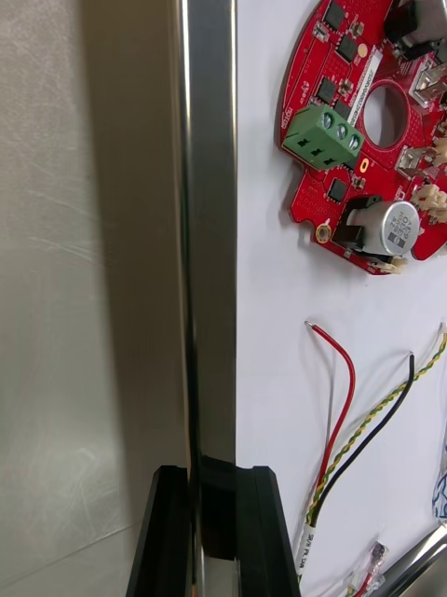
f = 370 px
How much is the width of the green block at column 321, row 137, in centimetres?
2.0 cm
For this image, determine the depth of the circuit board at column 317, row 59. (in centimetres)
10.5 cm
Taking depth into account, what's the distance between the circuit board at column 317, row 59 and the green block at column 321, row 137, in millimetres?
25 mm
